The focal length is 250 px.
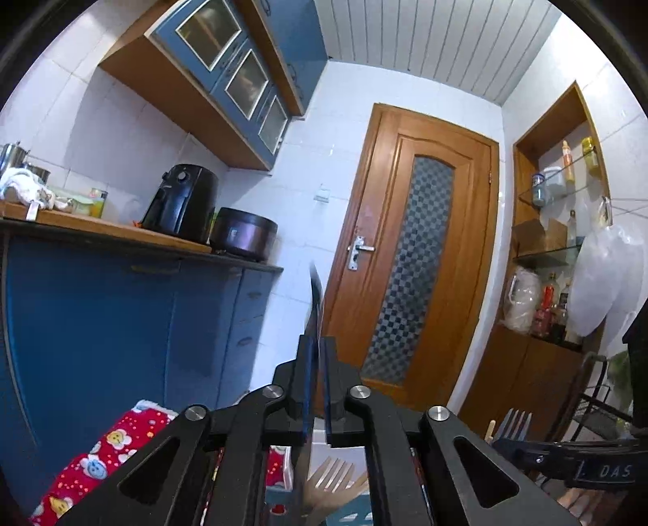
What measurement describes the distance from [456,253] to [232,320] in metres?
1.160

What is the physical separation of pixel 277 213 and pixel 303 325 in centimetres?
63.1

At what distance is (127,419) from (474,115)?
209.8 cm

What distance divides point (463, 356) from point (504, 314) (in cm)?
35.2

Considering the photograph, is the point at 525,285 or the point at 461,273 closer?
the point at 525,285

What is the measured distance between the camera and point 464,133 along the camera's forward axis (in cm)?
119.3

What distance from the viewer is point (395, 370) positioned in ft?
4.075

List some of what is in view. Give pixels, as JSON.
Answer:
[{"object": "thin dark utensil", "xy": [315, 291]}]

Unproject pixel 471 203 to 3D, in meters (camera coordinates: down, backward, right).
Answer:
(-0.422, -1.194, 0.868)

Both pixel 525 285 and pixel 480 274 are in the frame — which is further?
pixel 480 274

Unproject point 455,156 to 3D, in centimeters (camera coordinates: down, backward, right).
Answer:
(-71.9, -120.4, 80.9)

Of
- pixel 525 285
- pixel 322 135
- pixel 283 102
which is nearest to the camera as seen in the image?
pixel 525 285

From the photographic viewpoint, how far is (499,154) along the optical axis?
1.159 meters

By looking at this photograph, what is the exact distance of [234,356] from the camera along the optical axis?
1057 millimetres

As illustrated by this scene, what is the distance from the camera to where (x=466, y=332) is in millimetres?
1186

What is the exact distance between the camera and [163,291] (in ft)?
1.737

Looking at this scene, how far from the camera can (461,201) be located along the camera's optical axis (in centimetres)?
120.4

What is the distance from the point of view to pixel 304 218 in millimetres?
1339
